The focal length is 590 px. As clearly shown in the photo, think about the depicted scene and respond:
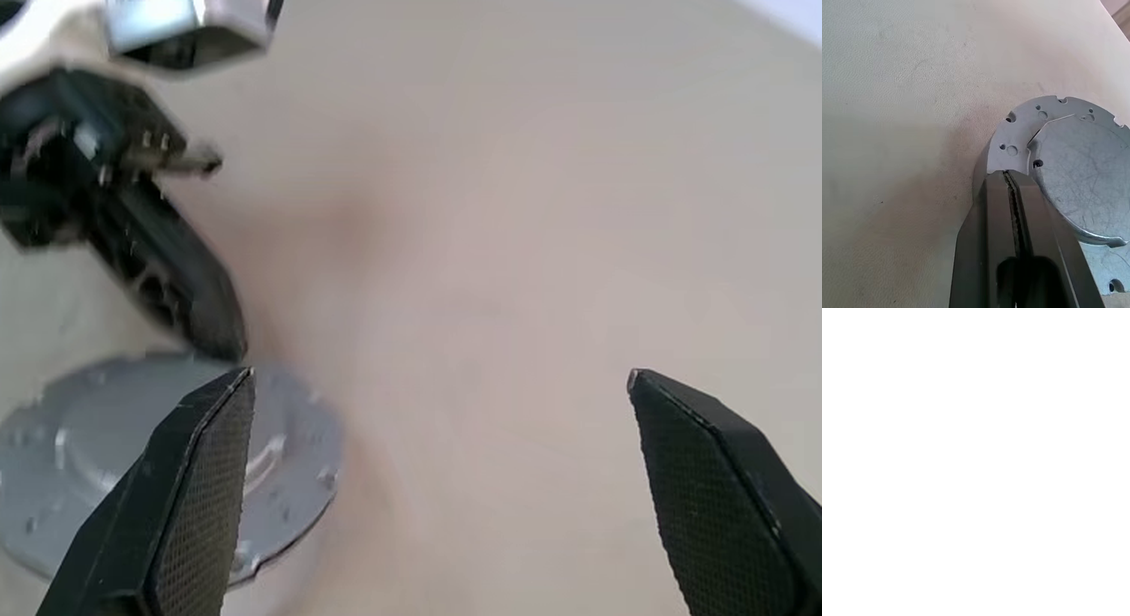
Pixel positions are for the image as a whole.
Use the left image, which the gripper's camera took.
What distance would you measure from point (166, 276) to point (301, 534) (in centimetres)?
8.9

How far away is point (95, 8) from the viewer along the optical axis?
156 mm

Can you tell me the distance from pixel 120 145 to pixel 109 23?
0.033 meters

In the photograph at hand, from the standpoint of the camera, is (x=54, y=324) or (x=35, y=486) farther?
(x=54, y=324)

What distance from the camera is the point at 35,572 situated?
11.7cm

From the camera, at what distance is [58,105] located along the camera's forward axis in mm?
164

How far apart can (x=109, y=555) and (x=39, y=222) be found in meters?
0.152

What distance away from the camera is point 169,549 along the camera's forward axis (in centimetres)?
6.4

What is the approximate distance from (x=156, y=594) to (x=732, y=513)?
6.7cm

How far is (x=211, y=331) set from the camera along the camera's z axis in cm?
18.1

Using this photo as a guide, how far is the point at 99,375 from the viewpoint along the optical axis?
0.522ft

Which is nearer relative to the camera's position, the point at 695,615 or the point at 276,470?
the point at 695,615

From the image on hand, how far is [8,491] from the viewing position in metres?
0.127

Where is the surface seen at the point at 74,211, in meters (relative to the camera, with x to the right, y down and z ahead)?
(-0.106, -0.030, 0.180)

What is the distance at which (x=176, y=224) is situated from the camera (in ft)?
0.607

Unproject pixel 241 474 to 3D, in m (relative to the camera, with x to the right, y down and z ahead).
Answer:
(-0.028, 0.027, 0.096)

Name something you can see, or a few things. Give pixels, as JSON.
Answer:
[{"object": "housing", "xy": [132, 466]}]

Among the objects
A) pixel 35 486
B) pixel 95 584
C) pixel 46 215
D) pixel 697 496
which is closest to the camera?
pixel 95 584
